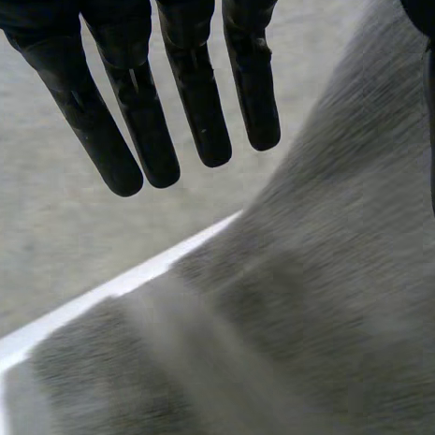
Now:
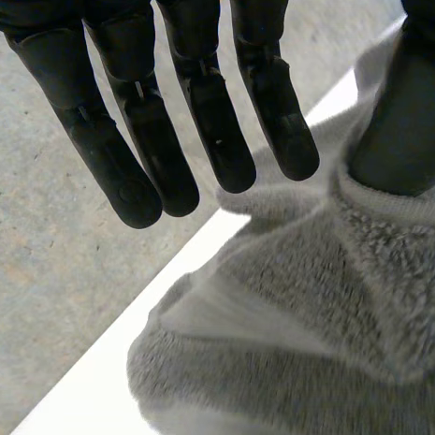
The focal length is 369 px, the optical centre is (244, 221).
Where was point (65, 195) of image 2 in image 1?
[14, 186]
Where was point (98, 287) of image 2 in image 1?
[13, 290]
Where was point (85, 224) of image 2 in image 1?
[23, 222]
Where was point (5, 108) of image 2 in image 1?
out of view
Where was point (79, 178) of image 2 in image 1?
[35, 174]
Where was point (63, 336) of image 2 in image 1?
out of view
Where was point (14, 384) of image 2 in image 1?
out of view
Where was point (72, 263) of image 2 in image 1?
out of view
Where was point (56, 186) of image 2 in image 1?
[7, 175]
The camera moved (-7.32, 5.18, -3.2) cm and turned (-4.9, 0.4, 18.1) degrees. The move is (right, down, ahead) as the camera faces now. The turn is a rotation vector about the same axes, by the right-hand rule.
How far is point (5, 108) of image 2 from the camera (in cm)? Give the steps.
Match in image 1: out of view, so can't triangulate
Depth ≈ 53.5 cm
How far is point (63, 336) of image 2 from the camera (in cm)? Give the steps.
Match in image 1: out of view, so can't triangulate
Depth ≈ 54.6 cm
